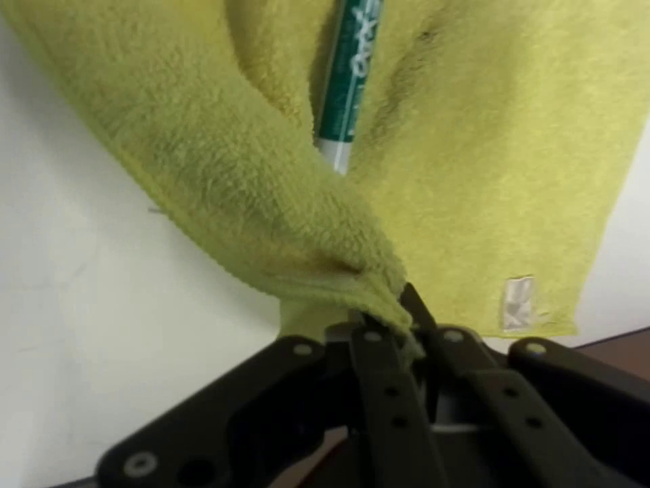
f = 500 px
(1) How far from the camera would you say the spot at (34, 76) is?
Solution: 0.193 metres or so.
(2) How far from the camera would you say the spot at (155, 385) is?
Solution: 0.268 metres or so.
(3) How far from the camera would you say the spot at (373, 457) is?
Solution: 0.078 metres or so.
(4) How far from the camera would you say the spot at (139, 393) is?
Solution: 0.267 metres or so.
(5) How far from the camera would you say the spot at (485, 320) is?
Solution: 0.316 metres or so.
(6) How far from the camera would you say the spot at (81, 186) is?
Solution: 0.215 metres or so.
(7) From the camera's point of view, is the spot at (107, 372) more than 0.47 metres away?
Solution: No
